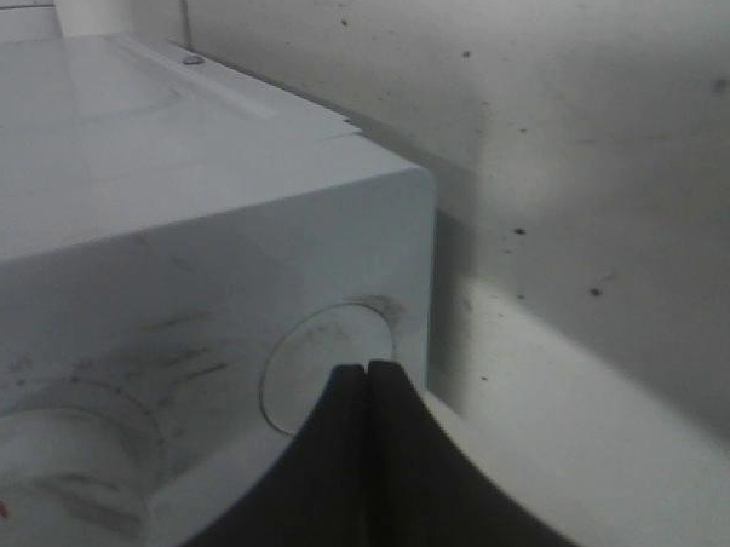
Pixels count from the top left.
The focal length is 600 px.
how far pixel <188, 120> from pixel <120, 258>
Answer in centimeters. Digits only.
7.7

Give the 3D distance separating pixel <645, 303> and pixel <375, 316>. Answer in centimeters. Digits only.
5.8

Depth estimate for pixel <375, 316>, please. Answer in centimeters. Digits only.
14.3

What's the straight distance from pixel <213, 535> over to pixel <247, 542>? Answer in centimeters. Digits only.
0.4

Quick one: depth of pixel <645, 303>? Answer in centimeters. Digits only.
11.7

